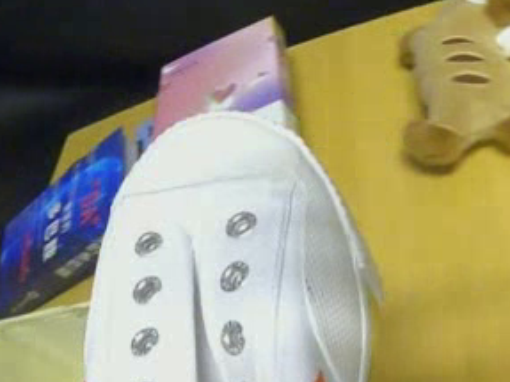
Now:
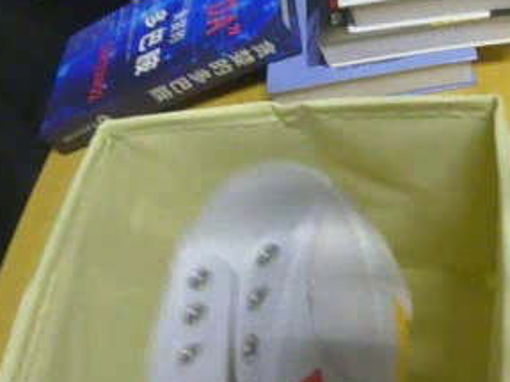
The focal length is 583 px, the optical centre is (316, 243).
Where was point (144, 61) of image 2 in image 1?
[48, 249]
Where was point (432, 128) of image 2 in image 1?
hidden
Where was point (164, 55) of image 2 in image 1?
[59, 244]
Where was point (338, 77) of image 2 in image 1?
hidden
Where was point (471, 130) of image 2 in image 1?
hidden
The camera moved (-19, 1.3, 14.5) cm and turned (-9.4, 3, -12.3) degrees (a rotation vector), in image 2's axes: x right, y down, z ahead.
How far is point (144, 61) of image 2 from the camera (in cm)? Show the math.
In image 1: (48, 249)
Lens distortion: too large to triangulate
Estimated depth ≈ 50.2 cm
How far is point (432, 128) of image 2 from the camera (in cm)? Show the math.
In image 1: hidden, so can't triangulate
Estimated depth ≈ 24.7 cm
